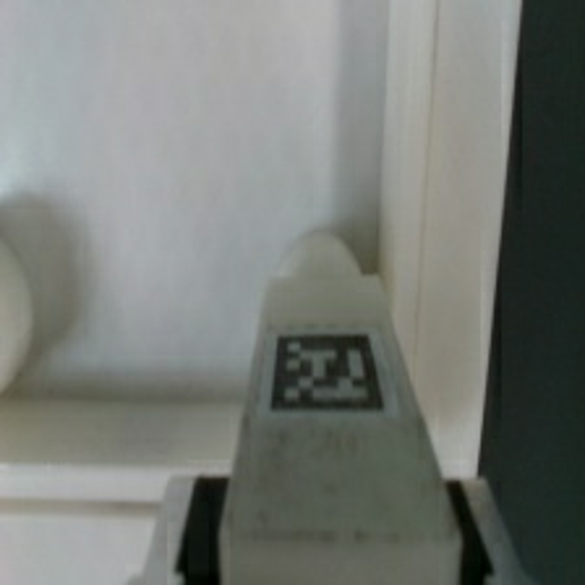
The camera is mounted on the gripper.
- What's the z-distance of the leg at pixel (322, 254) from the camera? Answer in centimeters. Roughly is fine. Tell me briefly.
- The leg at pixel (322, 254) lies at roughly 13 centimeters from the camera.
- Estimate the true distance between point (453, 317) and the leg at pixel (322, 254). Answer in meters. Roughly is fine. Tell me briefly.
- Point (453, 317) and the leg at pixel (322, 254) sit about 0.04 meters from each other.
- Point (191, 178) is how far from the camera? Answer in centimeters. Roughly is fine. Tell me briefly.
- Seen from the camera, point (191, 178) lies at a depth of 13 centimeters.
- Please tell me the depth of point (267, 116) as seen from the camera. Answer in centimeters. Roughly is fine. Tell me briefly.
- Along the camera's viewing axis, point (267, 116) is 13 centimeters out.
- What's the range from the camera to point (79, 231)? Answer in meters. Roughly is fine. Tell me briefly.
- Along the camera's viewing axis, point (79, 231) is 0.14 meters out.
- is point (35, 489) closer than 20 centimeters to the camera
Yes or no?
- yes
